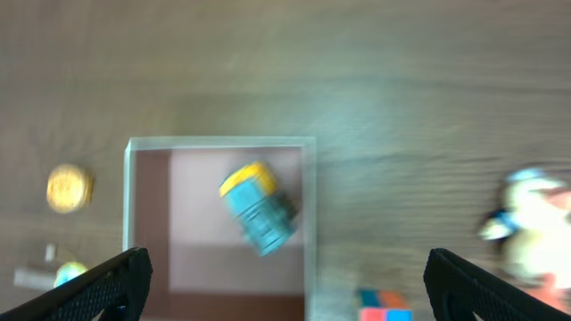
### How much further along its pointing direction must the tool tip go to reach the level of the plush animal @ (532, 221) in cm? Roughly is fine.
18 cm

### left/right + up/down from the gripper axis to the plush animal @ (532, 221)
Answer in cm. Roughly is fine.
Right: 26 cm, down: 11 cm

